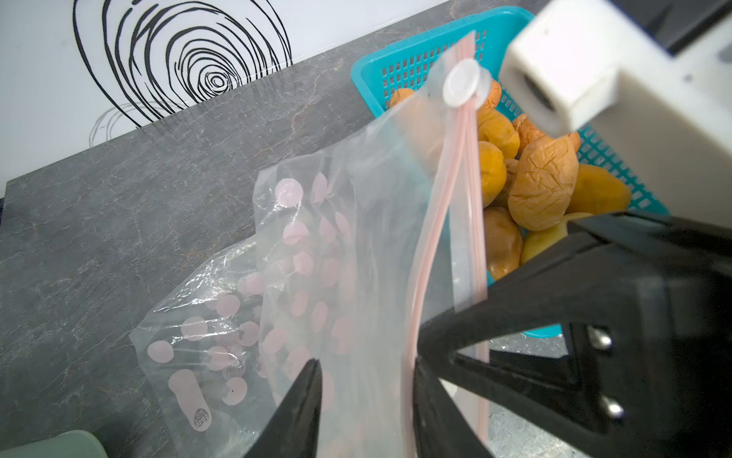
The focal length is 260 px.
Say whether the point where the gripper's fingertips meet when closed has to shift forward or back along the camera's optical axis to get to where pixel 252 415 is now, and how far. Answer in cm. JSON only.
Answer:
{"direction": "forward", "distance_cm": 16.6}

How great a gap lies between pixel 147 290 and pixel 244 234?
0.137 m

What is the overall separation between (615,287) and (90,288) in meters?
0.514

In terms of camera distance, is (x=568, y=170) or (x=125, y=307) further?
(x=125, y=307)

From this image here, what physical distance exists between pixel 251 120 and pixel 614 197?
1.701 feet

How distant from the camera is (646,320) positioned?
0.067 metres

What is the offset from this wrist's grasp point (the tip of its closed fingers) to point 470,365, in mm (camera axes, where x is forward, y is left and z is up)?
(11, -44, -2)

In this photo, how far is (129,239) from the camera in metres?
0.367

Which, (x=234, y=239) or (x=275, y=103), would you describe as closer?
(x=234, y=239)

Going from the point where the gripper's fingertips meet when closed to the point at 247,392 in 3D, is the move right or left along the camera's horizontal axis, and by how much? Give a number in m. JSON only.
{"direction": "left", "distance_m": 0.122}

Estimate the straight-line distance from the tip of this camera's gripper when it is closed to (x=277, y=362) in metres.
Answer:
0.225

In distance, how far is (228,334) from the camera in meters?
0.283

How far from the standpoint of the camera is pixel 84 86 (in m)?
0.398

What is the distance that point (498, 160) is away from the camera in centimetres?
26.3

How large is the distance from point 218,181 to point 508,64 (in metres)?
0.416

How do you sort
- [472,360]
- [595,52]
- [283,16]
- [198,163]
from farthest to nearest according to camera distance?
[283,16] > [198,163] > [472,360] > [595,52]

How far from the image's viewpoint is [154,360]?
0.260 meters

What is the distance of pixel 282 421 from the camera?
66 millimetres

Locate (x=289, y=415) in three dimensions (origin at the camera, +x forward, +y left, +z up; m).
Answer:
(0.068, 0.020, -0.046)

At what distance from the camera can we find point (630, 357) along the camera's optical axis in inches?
2.82

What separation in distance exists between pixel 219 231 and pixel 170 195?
11.1cm

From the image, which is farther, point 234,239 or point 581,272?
point 234,239

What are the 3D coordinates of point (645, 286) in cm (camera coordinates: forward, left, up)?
(6.7, -7.4, -1.4)

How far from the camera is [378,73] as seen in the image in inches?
13.39

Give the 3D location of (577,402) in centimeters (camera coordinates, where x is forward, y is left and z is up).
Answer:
(9.3, -7.8, -5.8)

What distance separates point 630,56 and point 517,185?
0.731 feet

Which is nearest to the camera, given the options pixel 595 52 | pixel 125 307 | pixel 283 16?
pixel 595 52
